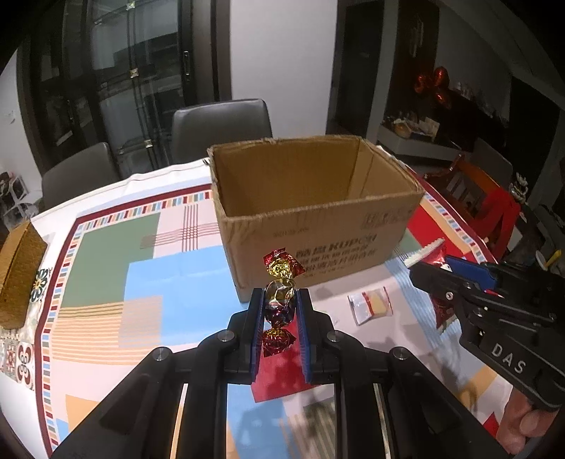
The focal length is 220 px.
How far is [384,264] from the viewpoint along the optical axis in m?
0.318

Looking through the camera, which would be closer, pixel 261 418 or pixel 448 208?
pixel 261 418

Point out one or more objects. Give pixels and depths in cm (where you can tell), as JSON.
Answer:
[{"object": "pale yellow snack", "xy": [370, 305], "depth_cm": 25.7}, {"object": "tan woven box", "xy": [19, 272]}, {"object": "patterned multicolour tablecloth", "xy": [106, 268], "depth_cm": 29.2}]

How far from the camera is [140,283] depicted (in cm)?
28.0

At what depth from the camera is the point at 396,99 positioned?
5.866 ft

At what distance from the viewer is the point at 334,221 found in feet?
0.640

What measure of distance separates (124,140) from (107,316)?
4.480 feet

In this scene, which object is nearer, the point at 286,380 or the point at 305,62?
the point at 286,380

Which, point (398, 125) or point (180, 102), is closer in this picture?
point (180, 102)

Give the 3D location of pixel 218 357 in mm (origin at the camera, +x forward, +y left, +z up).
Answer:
(66, 22, -41)

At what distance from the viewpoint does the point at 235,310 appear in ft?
0.863

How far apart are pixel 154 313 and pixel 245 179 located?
228 millimetres

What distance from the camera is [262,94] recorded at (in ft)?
3.325

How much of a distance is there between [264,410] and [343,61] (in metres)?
3.663

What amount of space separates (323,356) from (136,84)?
149.0 centimetres

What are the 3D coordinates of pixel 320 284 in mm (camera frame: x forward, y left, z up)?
(292, -55, -61)

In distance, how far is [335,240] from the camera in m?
0.219

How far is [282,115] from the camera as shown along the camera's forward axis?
1.140 metres
